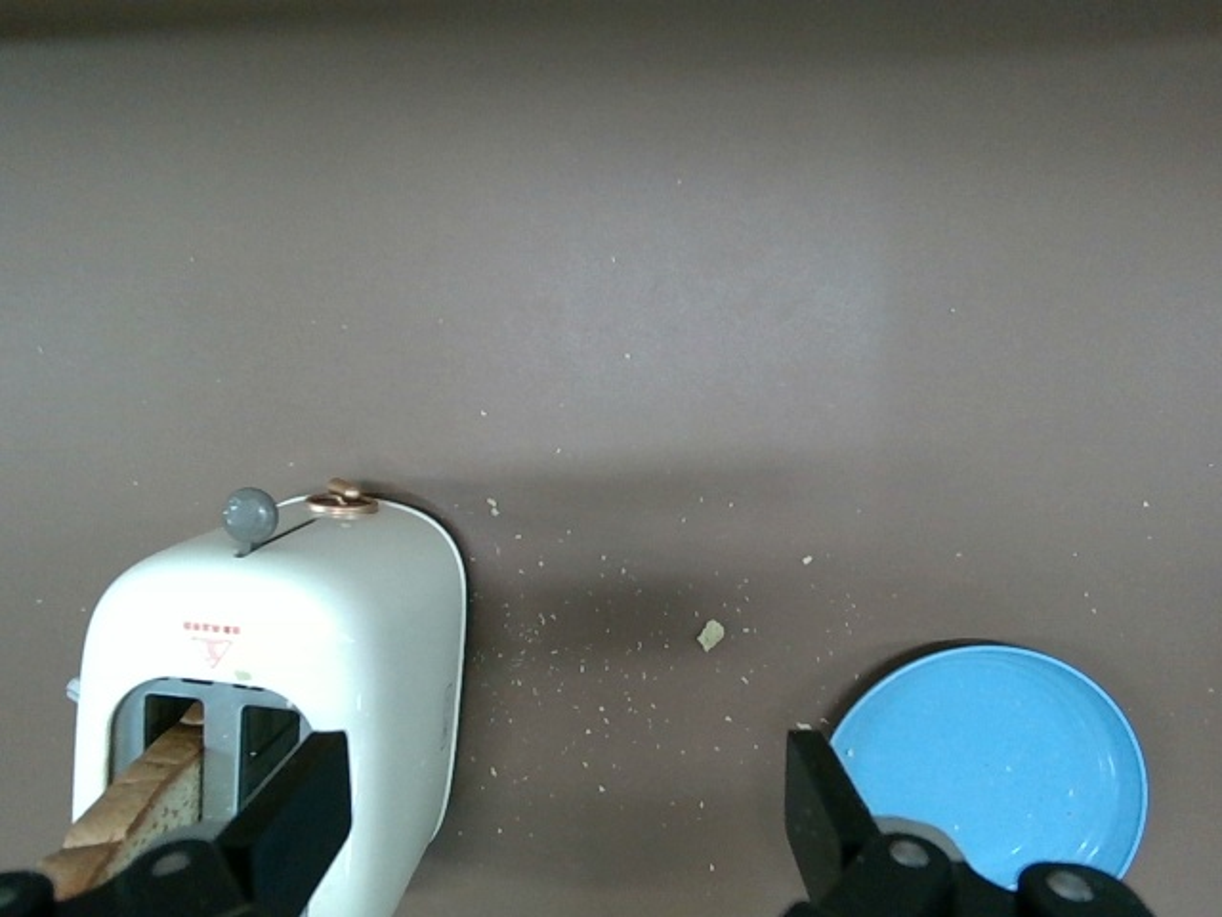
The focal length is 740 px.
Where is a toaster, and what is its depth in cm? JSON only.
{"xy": [312, 616], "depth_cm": 30.2}
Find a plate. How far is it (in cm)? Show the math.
Position in the image: (995, 746)
Edges: (873, 686), (1140, 834)
Size in pixels = √((1140 − 873)² + (834 − 686)²) = 305 px
Physical size ≈ 18.2 cm
Distance = focal length × physical size ÷ size in pixels = 740 × 18.2 ÷ 305 = 44.2 cm
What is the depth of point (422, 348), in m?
0.445
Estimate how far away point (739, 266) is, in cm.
43.4
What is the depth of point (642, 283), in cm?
43.7
